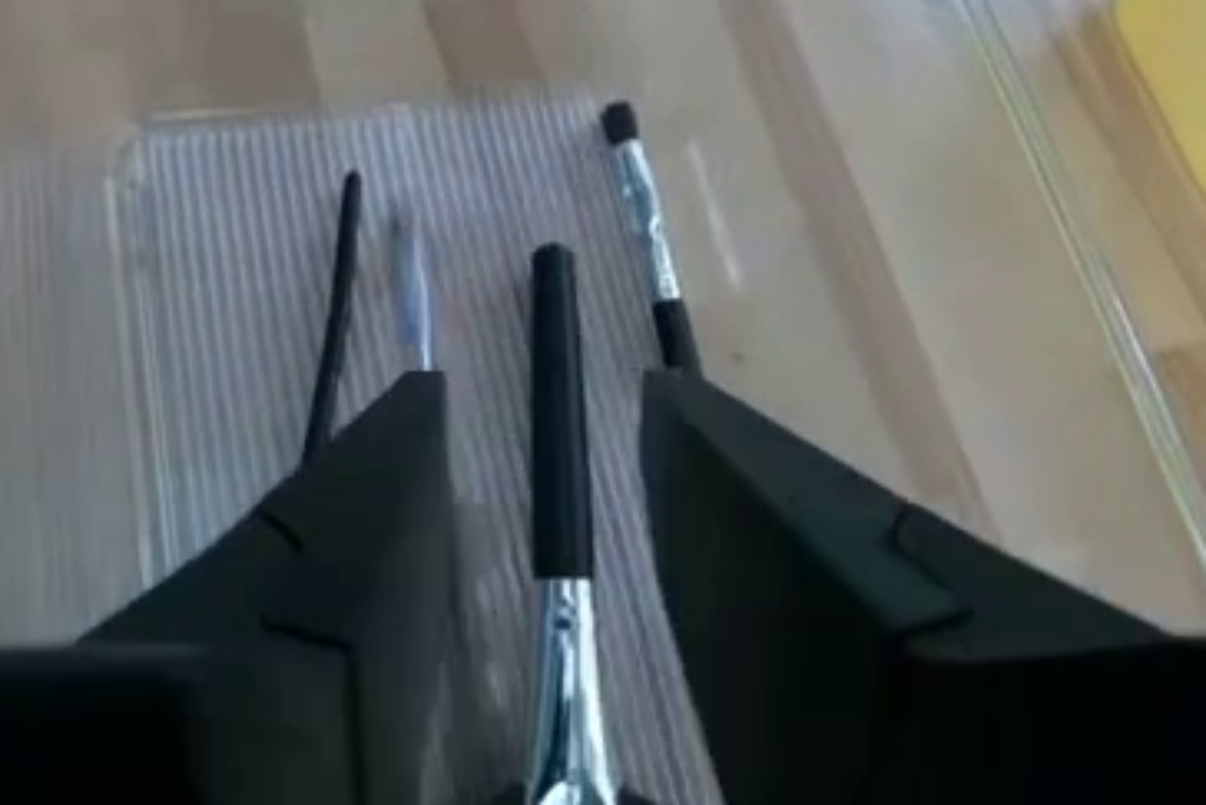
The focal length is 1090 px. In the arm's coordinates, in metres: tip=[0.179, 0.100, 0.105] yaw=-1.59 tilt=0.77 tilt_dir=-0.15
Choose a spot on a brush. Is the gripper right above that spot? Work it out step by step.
Brush: pixel (554, 521)
Going straight down, the gripper lands at: (444, 570)
Error right in the picture ≈ 0.021 m
Error up in the picture ≈ 0.008 m
Picture right, in the arm's axes = (cos(yaw), sin(yaw)) = (cos(-1.59), sin(-1.59)) = (-0.019, -1.000)
Picture up, in the arm's axes = (-sin(yaw), cos(yaw)) = (1.000, -0.019)
Move = error right · picture right + error up · picture up = 0.021 · (-0.019, -1.000) + 0.008 · (1.000, -0.019) = (0.008, -0.021) m
New position = tip + move = (0.179, 0.100) + (0.008, -0.021) = (0.187, 0.079) m
Distance to move = √(0.008² + (-0.021)²) = 0.022 m
Lined up (within 0.02 m)? 0.022 ≥ 0.02, so no
